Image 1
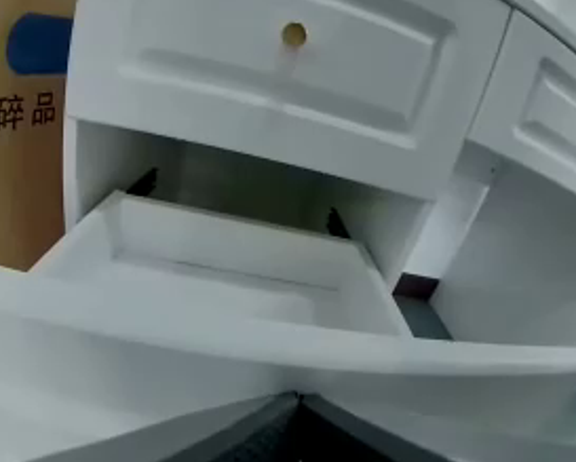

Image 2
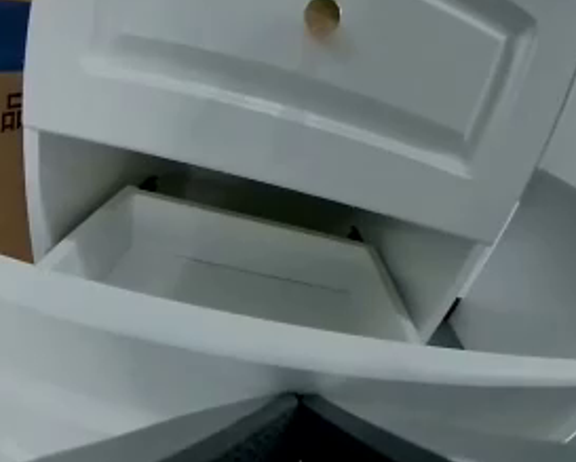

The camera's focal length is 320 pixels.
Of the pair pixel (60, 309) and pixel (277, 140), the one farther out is pixel (277, 140).
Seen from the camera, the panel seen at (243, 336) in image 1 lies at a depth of 10.8 centimetres.
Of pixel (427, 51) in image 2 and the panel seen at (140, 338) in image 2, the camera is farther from pixel (427, 51) in image 2.
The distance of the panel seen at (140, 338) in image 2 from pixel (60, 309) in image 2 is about 3.5 centimetres.
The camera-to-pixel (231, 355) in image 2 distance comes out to 10.5 centimetres.
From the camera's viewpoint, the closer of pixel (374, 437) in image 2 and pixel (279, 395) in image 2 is pixel (374, 437) in image 2.
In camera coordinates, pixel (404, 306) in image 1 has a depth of 111.5 centimetres.
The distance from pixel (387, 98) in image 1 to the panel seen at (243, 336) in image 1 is 25.5 centimetres.
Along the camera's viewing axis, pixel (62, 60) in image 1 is 32.0 centimetres out.
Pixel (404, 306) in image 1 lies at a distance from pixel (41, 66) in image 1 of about 118.8 centimetres.
